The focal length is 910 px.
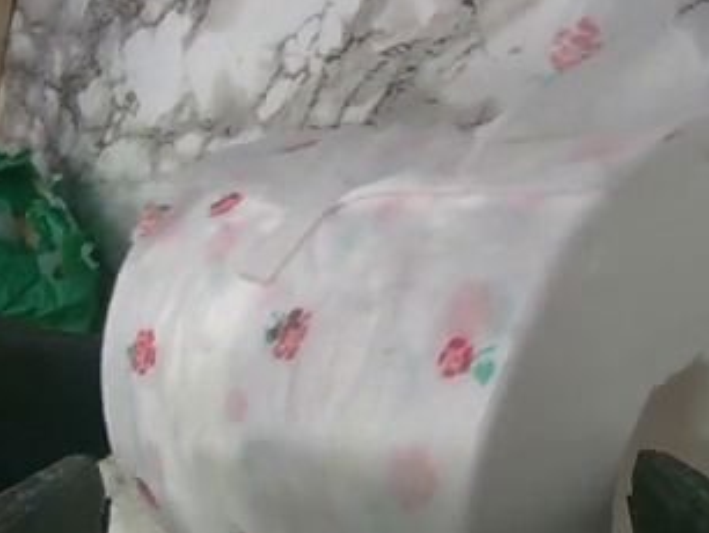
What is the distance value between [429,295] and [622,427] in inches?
1.36

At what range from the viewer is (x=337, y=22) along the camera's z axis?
0.295 metres

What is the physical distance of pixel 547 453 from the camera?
120 mm

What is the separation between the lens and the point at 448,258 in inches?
5.05

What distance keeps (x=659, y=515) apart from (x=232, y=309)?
0.079 meters

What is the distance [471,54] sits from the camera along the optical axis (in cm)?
24.9

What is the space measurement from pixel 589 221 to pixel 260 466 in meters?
0.068

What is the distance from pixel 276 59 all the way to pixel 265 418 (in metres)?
0.200

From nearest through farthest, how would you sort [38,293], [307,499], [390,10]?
[307,499] < [390,10] < [38,293]

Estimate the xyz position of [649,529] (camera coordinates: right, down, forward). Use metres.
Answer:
(0.043, 0.038, 0.128)

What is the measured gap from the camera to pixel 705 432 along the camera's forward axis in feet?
0.509

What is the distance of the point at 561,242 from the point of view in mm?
117

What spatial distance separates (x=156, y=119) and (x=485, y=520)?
31.9 centimetres

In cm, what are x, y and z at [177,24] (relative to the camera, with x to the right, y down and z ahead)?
(-7.0, -9.6, 37.8)

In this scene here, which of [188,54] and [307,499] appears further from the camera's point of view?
[188,54]

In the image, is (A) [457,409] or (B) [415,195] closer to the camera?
(A) [457,409]

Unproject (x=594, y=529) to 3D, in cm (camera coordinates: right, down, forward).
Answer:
(3.5, 3.9, 13.0)

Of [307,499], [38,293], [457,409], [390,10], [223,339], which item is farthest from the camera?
[38,293]

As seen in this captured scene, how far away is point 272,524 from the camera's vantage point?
0.150 meters

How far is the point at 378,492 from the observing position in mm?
125

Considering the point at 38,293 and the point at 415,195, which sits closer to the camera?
the point at 415,195

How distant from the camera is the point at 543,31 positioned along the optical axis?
22.9cm

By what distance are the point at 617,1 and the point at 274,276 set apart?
0.106 m
